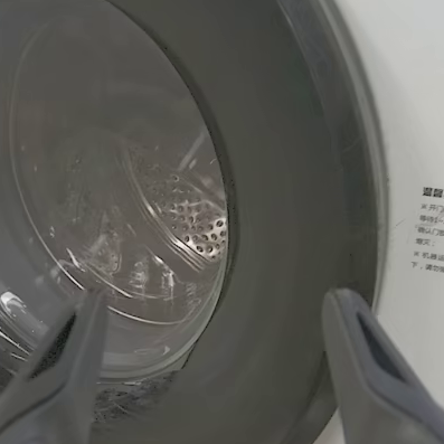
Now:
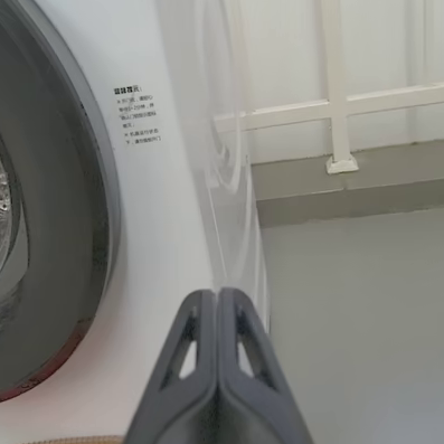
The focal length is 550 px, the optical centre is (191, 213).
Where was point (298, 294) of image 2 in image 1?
out of view
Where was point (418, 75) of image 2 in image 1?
out of view
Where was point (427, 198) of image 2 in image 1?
out of view
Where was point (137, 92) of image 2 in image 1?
out of view
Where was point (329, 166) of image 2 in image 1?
out of view
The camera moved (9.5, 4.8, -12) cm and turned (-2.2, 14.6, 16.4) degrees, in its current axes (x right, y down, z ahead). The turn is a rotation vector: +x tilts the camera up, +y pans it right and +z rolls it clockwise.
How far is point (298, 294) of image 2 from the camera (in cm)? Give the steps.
In image 1: out of view, so can't triangulate
Depth by eye ≈ 97.5 cm
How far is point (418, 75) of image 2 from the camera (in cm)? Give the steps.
In image 1: out of view, so can't triangulate
Depth by eye ≈ 120.9 cm
